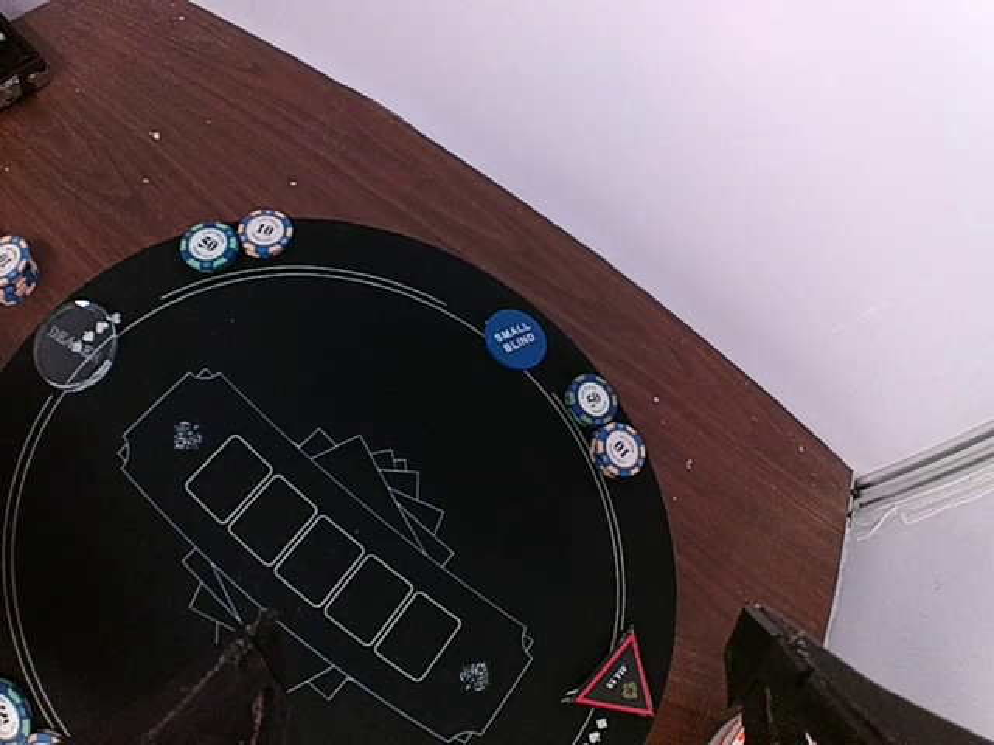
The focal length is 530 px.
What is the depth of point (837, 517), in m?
0.449
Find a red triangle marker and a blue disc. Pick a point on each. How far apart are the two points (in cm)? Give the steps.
Red triangle marker: at (615, 686), depth ~ 28.9 cm
Blue disc: at (516, 337), depth ~ 38.7 cm
Difference in the image plane ~ 23.4 cm
Depth difference = 38.7 - 28.9 = 9.8 cm
Total distance = sqrt(difference in the image plane**2 + depth difference**2) = sqrt(23.4**2 + 9.8**2) = 25.4 cm
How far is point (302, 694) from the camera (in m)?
0.234
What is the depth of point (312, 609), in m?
0.258
